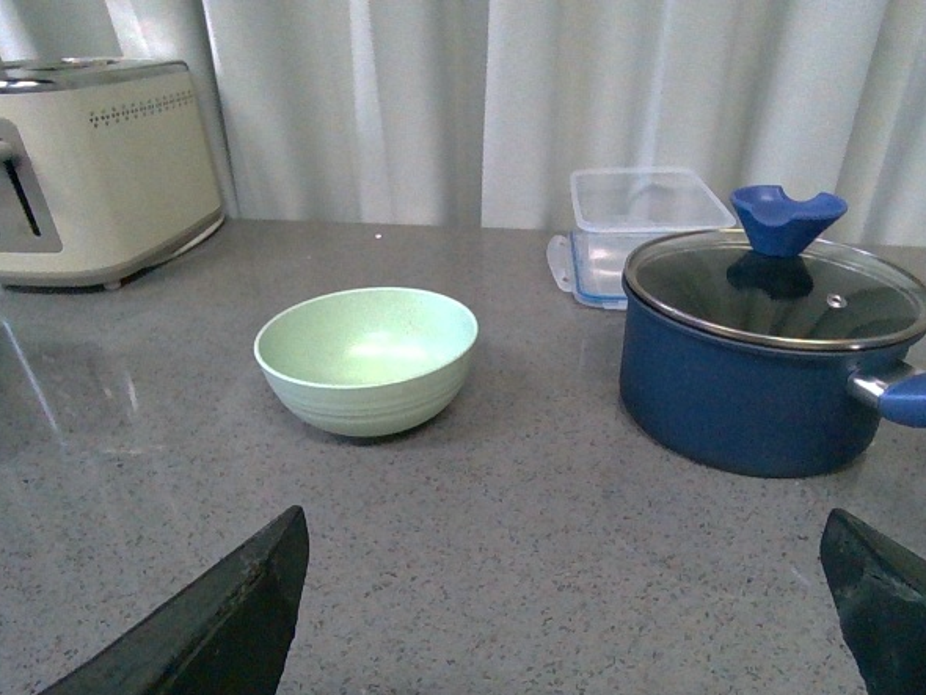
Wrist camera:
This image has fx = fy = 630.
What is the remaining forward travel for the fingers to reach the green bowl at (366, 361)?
30.0 centimetres.
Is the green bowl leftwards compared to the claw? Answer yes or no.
Yes.
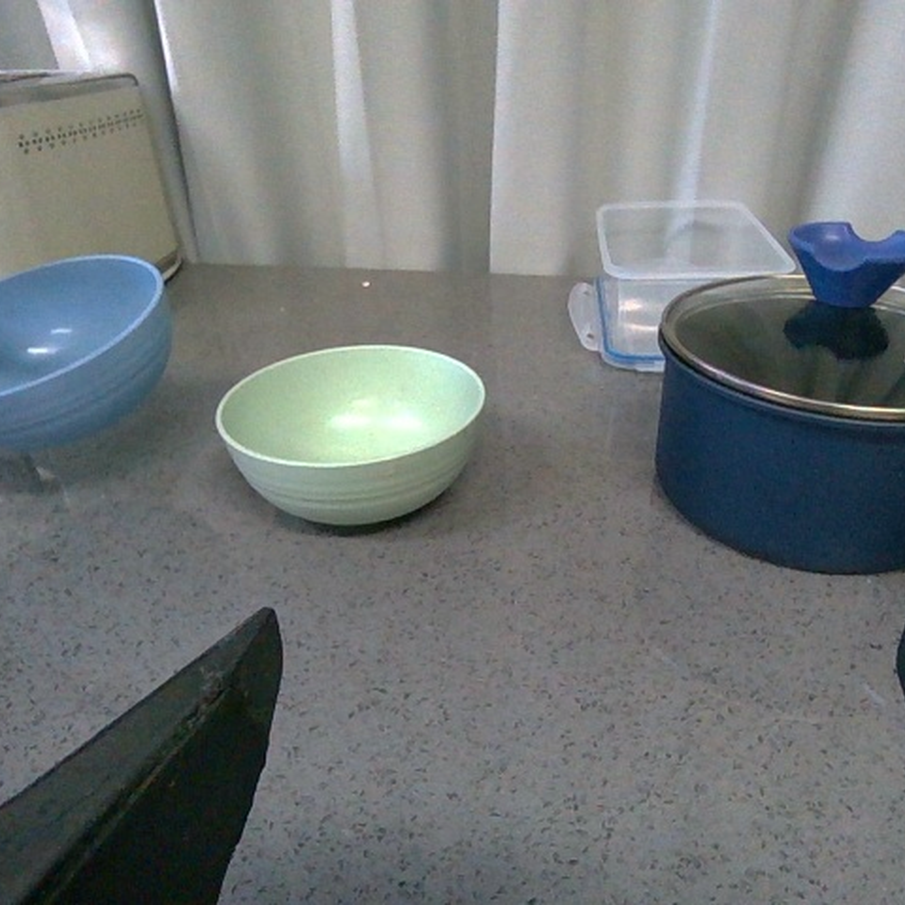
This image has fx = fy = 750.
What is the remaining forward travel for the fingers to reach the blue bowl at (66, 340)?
34.0 centimetres.
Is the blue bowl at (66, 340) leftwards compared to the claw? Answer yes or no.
Yes.
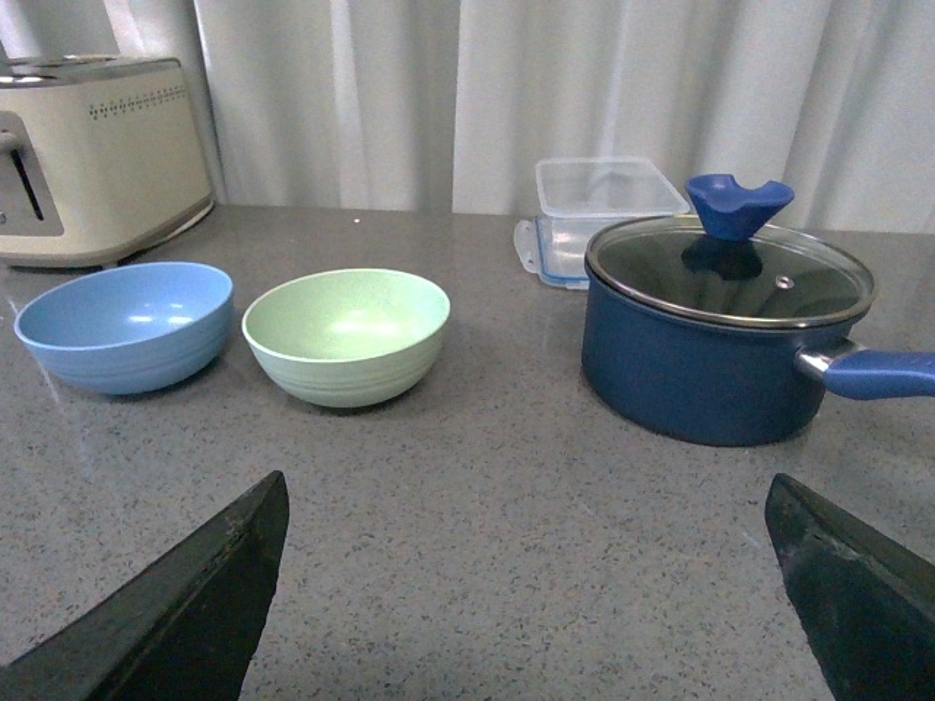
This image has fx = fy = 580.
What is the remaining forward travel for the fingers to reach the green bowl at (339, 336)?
29.8 centimetres.
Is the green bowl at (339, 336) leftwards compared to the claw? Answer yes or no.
Yes.
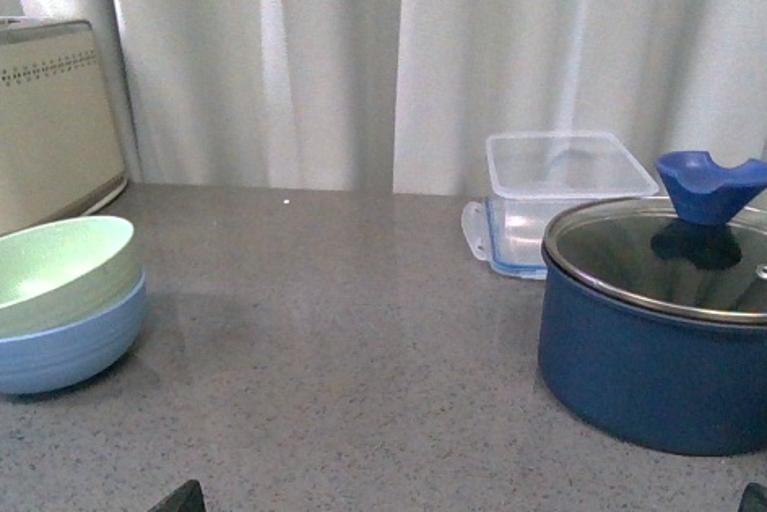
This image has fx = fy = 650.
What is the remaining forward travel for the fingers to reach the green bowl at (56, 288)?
22.9 centimetres.
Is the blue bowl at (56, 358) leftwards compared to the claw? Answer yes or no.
Yes.
